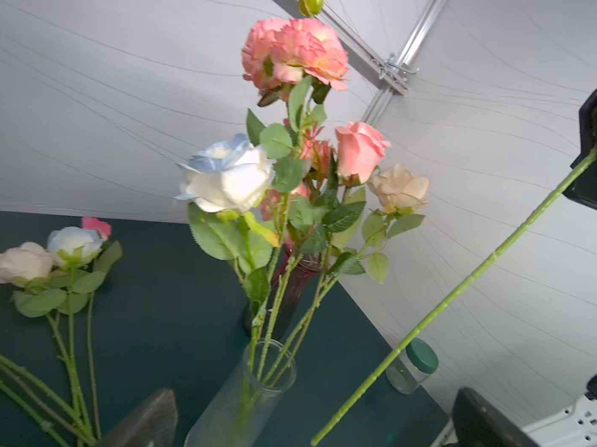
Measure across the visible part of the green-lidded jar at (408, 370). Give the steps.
Physical span ≈ 13.0 cm
Edges: (393, 387), (431, 347)
Span in the image = √((431 - 393)² + (387 - 347)²) = 55 px
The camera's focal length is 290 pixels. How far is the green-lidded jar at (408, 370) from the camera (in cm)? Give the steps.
Distance from the camera = focal length × physical span / span in the image = 290 × 13.0 / 55 = 68.5 cm
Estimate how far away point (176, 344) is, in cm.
50.4
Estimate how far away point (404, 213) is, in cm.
37.0
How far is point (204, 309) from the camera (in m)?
0.590
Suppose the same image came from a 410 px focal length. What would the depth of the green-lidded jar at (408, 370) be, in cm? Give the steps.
Distance from the camera = focal length × physical span / span in the image = 410 × 13.0 / 55 = 96.9 cm
